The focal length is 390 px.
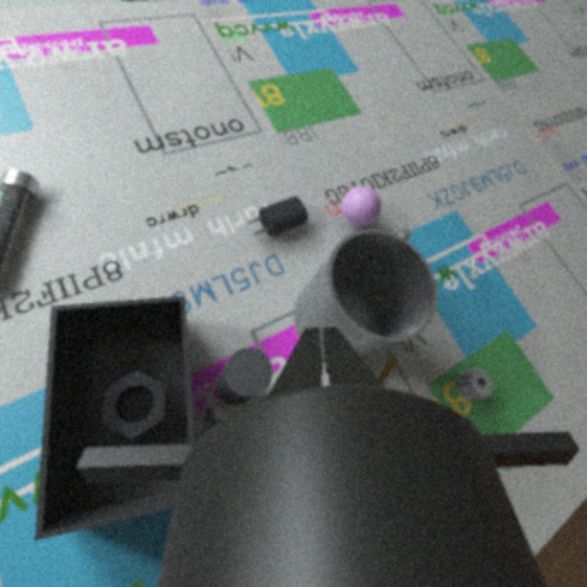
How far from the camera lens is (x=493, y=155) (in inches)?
19.37

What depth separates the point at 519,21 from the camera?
0.634m

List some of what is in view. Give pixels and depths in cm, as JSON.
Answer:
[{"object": "cylinder", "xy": [245, 376], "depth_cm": 25.0}, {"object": "gear", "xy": [474, 384], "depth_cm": 34.5}, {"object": "bin", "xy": [76, 400], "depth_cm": 28.5}, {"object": "ball", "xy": [362, 205], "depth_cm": 36.5}, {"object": "nut", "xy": [116, 395], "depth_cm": 27.4}, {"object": "mug", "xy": [370, 291], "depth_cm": 36.5}]

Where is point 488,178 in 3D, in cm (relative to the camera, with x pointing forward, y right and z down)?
(47.4, 24.9, -14.9)

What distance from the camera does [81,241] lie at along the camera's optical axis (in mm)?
325

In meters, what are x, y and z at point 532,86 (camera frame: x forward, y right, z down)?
(0.573, 0.378, -0.329)

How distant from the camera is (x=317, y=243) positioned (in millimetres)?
380

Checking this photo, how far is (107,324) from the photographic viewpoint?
297mm

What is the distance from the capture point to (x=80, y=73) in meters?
0.378

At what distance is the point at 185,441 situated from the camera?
29.4 centimetres

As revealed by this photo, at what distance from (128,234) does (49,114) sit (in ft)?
0.475

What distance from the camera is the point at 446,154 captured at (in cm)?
47.1
